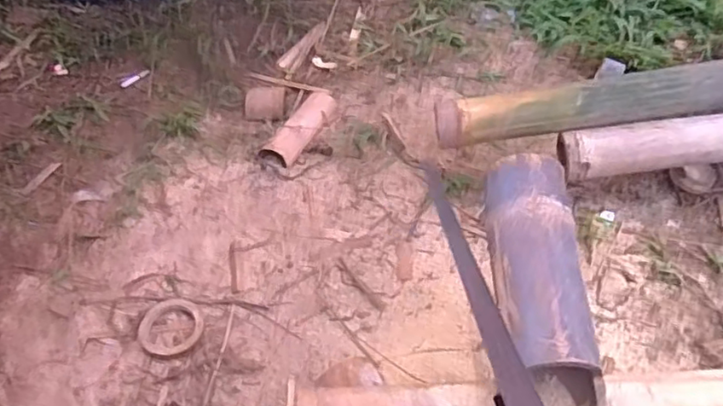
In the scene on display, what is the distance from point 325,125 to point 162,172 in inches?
11.56

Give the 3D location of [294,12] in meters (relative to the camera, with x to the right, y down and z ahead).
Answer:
(-0.144, -0.410, 1.318)

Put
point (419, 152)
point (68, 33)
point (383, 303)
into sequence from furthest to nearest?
point (68, 33), point (419, 152), point (383, 303)

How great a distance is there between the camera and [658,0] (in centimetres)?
129.5

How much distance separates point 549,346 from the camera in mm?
597

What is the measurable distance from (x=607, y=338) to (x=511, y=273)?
0.264m

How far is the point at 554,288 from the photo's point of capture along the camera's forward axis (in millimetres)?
628

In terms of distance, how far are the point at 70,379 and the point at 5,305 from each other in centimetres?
17.1

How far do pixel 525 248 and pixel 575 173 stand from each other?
29.3 cm

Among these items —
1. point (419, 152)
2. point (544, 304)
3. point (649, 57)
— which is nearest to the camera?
point (544, 304)

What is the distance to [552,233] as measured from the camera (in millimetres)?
664

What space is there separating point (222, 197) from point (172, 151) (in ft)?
0.472

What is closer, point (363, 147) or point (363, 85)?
point (363, 147)

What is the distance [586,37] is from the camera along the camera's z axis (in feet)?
4.079

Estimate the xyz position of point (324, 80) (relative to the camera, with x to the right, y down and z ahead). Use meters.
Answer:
(-0.073, -0.241, 1.208)

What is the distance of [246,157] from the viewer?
3.493 feet

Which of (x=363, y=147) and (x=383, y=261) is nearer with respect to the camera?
(x=383, y=261)

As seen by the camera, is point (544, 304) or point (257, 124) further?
point (257, 124)

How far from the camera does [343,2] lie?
53.62 inches

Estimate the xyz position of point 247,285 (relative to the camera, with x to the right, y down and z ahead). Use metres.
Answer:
(-0.164, 0.118, 0.882)

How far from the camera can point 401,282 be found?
886mm

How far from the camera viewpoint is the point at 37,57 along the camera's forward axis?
125.5cm

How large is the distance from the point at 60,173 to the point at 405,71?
0.657 metres
